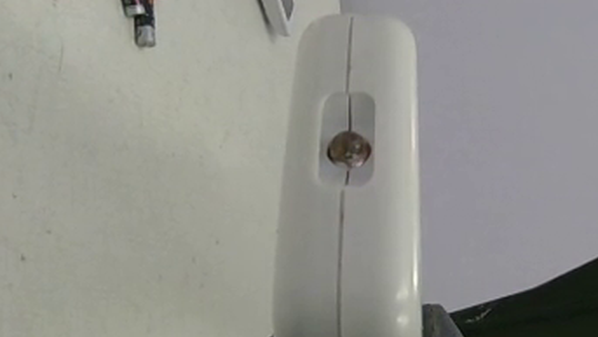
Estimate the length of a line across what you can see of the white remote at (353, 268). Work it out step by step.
Real size ≈ 1.7 cm
Edges: (274, 268), (419, 268)
Size in the image = 419 - 274 = 145 px
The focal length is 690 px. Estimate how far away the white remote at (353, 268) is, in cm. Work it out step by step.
Distance from the camera = focal length * real size / size in the image = 690 * 1.7 / 145 = 8.1 cm
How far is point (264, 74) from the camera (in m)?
0.58
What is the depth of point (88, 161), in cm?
32.3
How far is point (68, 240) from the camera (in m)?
0.30
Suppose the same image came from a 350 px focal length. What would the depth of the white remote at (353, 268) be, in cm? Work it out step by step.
Distance from the camera = focal length * real size / size in the image = 350 * 1.7 / 145 = 4.1 cm
